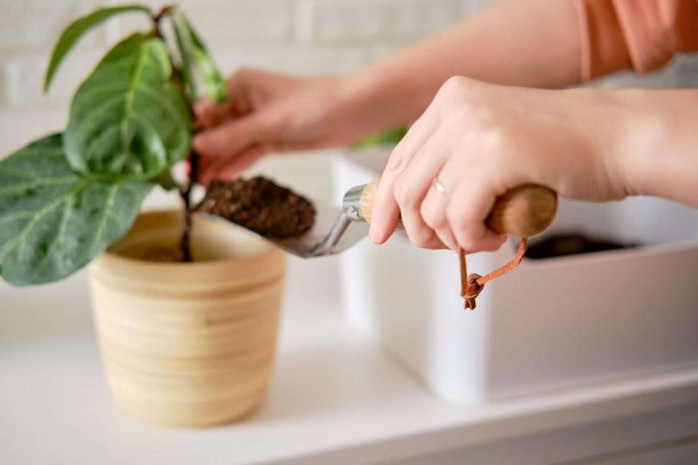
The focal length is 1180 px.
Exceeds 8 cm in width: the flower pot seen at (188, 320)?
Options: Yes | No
Yes
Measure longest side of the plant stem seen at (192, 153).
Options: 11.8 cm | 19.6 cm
19.6 cm
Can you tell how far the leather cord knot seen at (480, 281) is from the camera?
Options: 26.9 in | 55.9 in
26.9 in
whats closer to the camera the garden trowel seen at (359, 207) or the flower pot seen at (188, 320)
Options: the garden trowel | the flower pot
the garden trowel
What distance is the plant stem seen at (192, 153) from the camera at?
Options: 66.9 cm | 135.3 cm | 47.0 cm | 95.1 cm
95.1 cm
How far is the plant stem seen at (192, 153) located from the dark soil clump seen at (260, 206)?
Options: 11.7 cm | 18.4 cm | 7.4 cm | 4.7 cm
11.7 cm
